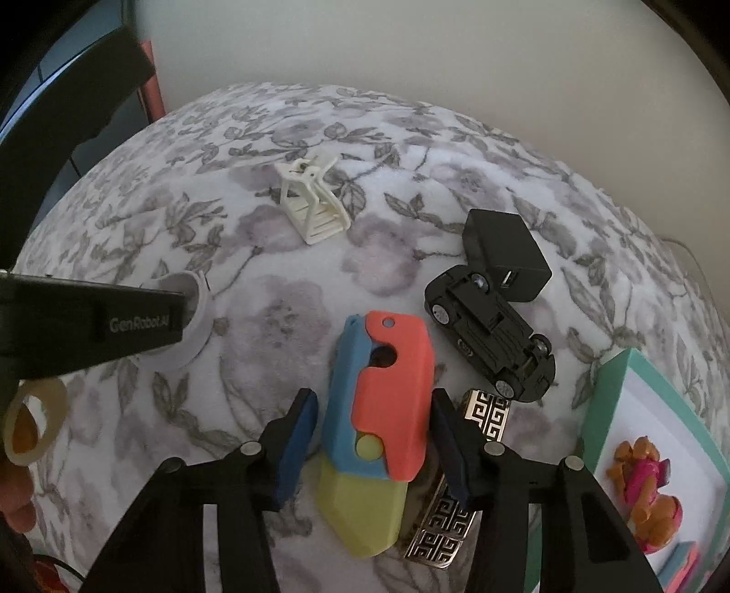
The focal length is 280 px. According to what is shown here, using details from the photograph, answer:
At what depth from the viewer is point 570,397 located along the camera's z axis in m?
0.126

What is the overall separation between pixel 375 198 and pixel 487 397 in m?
0.158

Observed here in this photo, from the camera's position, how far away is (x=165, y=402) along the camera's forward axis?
0.390 ft

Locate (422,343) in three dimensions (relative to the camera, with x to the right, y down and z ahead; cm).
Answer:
(2.2, 1.0, 11.6)

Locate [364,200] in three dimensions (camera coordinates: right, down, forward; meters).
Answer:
(-0.004, -0.090, 0.194)

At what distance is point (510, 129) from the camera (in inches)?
11.71

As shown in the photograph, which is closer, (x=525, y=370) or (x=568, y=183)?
(x=525, y=370)

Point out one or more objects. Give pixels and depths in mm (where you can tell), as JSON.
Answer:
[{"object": "black-and-gold patterned lighter", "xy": [444, 522], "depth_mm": 86}, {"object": "teal box", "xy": [607, 411]}, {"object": "upturned black toy car", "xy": [495, 335], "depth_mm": 118}, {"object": "tape roll", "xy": [34, 424]}, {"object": "black charger block", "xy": [504, 260], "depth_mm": 132}]

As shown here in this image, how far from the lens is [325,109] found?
30.3 centimetres

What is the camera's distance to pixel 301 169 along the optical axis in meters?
0.150

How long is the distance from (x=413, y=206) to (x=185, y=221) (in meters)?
0.185

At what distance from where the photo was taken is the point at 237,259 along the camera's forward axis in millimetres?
166

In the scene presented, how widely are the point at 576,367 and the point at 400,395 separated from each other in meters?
0.116

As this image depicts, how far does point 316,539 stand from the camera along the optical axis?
3.71 inches

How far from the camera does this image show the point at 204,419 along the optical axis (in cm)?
11.7

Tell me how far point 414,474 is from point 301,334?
0.088 meters

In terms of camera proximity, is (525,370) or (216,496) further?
(525,370)
